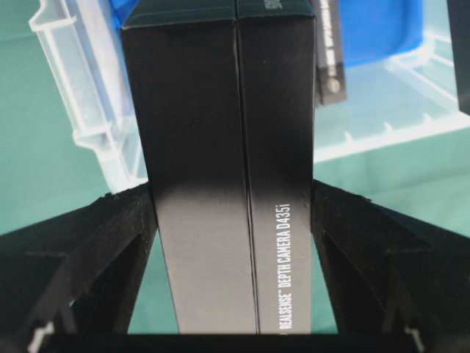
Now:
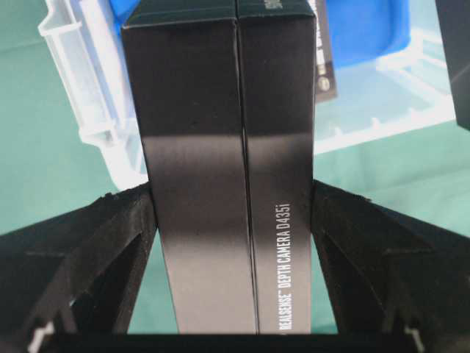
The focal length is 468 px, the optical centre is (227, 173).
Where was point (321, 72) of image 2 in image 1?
[330, 73]
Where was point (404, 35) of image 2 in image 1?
[416, 35]
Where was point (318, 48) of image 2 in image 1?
[328, 48]
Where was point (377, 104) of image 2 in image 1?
[388, 108]
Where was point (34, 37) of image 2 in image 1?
[25, 30]
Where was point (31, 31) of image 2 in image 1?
[25, 24]
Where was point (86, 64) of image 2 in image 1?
[81, 62]
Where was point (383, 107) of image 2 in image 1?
[396, 110]
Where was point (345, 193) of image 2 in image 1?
on the gripper
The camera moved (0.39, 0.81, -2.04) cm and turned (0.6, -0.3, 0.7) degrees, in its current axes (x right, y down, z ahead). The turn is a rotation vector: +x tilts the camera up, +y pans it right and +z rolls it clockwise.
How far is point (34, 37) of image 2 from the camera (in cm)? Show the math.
Same point in image 1: (25, 30)
Lens distortion: small
Without the rotation = (25, 30) rotated by (-0.6, 0.3, -0.7) degrees = (27, 38)
Parallax in x = 27 − 34 = -7 px, too small to triangulate
Estimated depth ≈ 43.5 cm
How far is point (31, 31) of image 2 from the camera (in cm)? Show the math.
Same point in image 1: (25, 24)
Lens distortion: small
Without the rotation = (25, 24) rotated by (-0.6, 0.3, -0.7) degrees = (27, 32)
Parallax in x = 27 − 31 = -4 px, too small to triangulate
Estimated depth ≈ 43.2 cm
